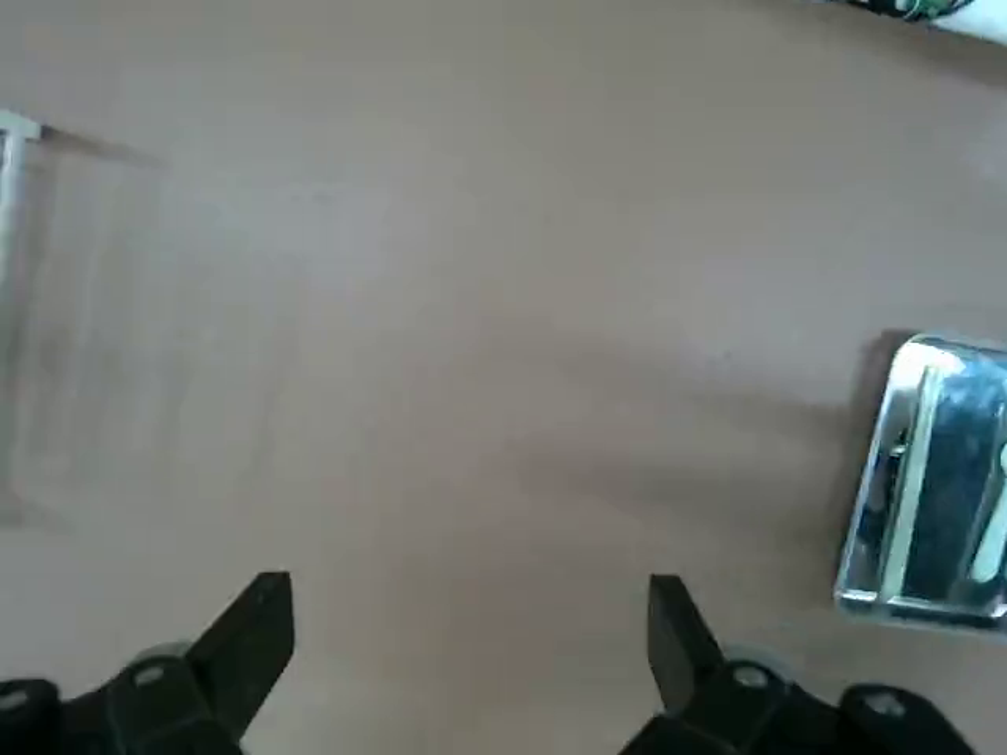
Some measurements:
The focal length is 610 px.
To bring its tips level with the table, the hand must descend 0.375 meters.
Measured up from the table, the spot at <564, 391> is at 0.000 meters.
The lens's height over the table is 0.523 meters.
